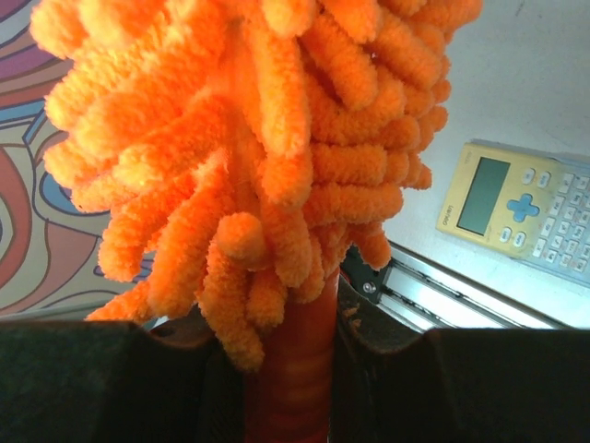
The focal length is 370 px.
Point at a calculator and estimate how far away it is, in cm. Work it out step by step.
Location: (517, 200)
Endpoints: (511, 257), (549, 153)
Apparent size = sqrt((549 - 511)**2 + (257 - 153)**2) = 111 px
Physical size ~ 8.1 cm
Depth = focal length * physical size / apparent size = 370 * 8.1 / 111 = 27.0 cm
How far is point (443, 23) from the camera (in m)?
0.079
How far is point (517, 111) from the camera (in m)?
0.286
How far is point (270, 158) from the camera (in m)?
0.064
